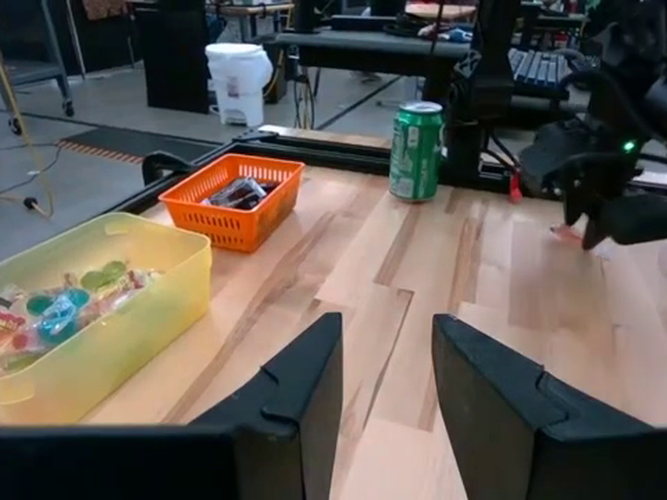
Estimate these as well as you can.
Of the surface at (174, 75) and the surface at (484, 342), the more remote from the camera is the surface at (174, 75).
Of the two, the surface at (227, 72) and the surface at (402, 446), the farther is the surface at (227, 72).
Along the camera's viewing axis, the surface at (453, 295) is 16.9 inches out.
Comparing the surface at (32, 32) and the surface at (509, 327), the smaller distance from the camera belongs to the surface at (509, 327).
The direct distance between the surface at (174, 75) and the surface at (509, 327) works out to 171.1 inches.
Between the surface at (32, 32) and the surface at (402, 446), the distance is 195.7 inches.
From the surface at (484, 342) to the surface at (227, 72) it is 155.4 inches.
